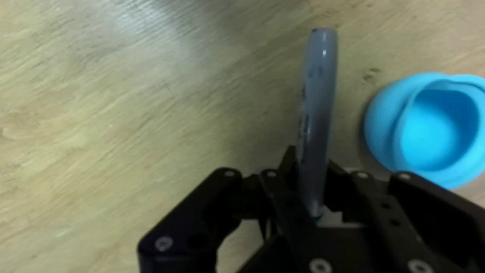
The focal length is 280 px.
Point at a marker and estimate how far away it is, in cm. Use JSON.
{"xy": [318, 95], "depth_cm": 11.6}
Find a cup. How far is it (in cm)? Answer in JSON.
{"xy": [382, 125], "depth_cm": 25.0}
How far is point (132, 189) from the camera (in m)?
0.284
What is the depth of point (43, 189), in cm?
27.3
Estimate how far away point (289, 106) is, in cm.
27.9
